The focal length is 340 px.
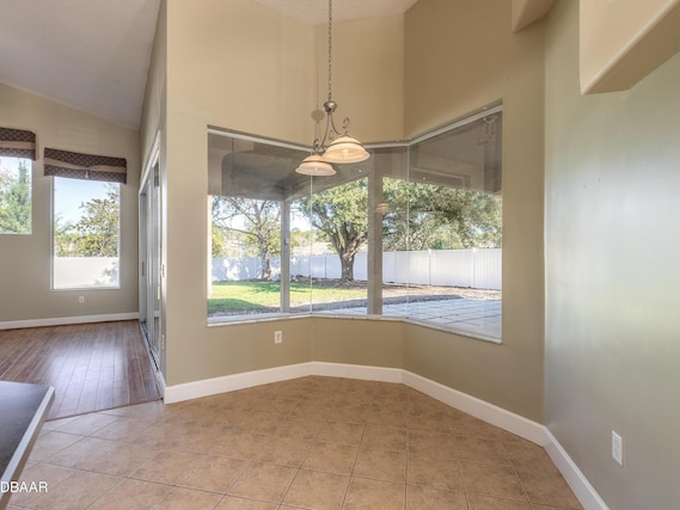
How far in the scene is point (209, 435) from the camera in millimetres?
2405

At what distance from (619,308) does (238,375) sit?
2.92 meters

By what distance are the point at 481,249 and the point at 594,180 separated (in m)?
1.15

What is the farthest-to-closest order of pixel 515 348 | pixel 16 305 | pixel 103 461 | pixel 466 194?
1. pixel 16 305
2. pixel 466 194
3. pixel 515 348
4. pixel 103 461

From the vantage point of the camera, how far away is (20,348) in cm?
445

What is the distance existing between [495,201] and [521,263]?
55cm

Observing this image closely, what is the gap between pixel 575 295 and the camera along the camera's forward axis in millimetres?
1955

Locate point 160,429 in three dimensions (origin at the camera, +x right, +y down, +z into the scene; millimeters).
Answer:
(-1307, 1271, 2483)

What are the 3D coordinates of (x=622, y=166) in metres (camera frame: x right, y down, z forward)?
(1.26, -0.40, 1.56)

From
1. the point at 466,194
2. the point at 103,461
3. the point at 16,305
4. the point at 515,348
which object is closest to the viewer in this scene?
the point at 103,461

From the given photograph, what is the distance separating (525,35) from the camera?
246 cm

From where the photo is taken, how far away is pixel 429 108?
3229 millimetres

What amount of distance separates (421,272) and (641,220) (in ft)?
6.85

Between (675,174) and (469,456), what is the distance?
6.19 feet

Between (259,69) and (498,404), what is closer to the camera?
(498,404)

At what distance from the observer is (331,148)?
2.35 metres

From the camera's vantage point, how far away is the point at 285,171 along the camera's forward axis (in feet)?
12.2

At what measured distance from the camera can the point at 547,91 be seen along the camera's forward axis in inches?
90.6

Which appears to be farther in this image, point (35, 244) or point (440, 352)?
point (35, 244)

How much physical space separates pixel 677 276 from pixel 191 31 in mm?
3682

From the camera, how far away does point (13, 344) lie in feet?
15.1

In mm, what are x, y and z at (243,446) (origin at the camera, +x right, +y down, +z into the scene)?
(-645, 1273, 2277)
